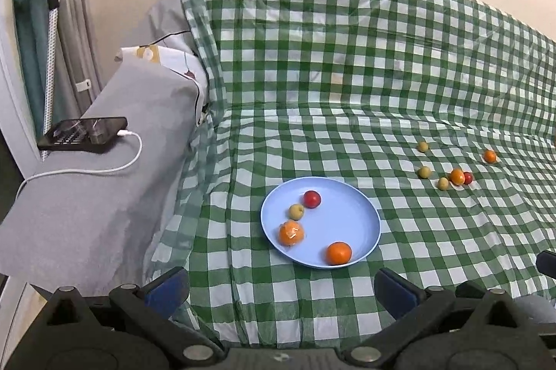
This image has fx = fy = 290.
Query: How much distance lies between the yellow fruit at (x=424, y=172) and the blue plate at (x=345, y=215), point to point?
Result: 24.0 centimeters.
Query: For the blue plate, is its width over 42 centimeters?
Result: No.
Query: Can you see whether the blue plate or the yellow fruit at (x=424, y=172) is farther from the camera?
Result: The yellow fruit.
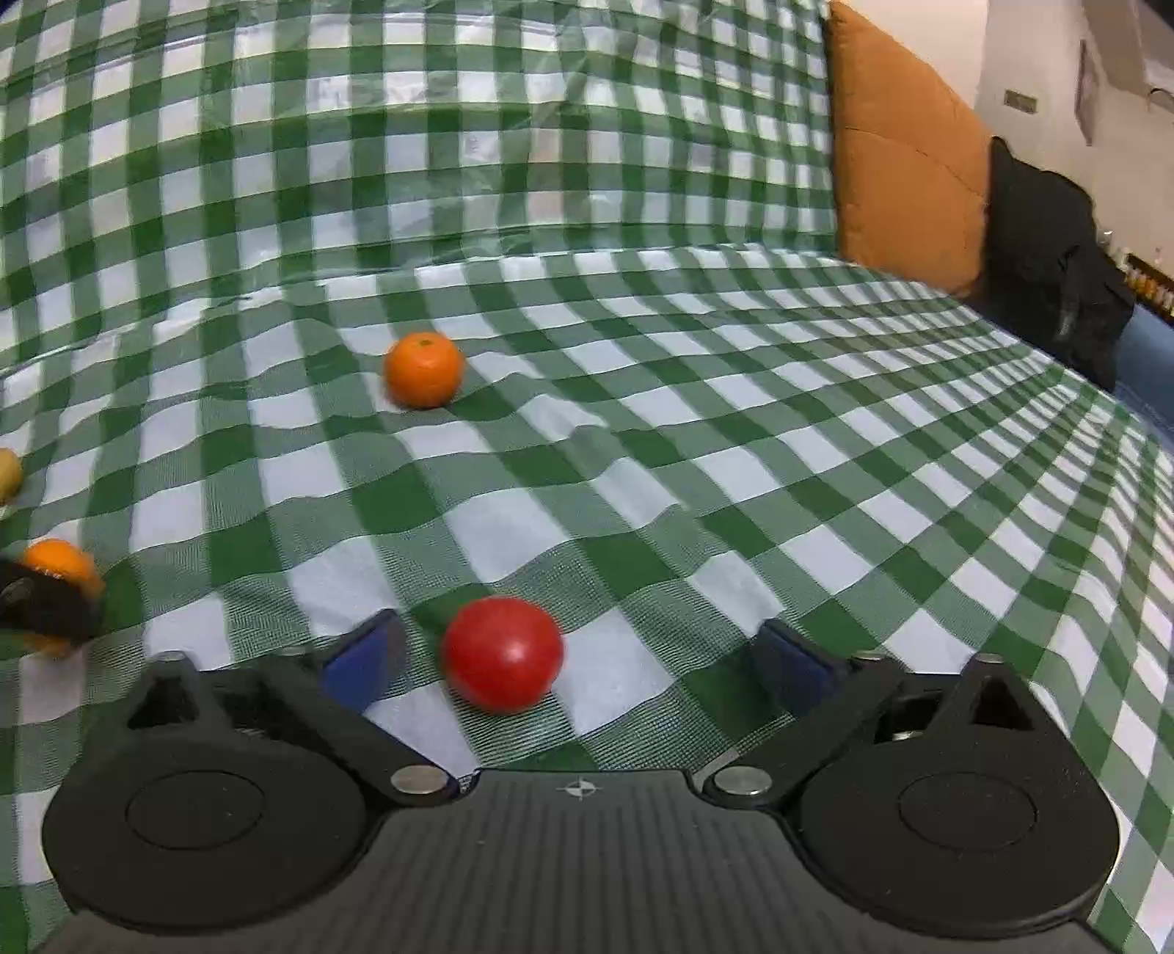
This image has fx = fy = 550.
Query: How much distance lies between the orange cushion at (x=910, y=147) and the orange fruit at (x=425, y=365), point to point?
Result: 73.4 centimeters.
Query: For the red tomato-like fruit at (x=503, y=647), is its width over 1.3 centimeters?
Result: Yes.
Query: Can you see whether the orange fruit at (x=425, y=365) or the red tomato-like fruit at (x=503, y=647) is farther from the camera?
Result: The orange fruit.
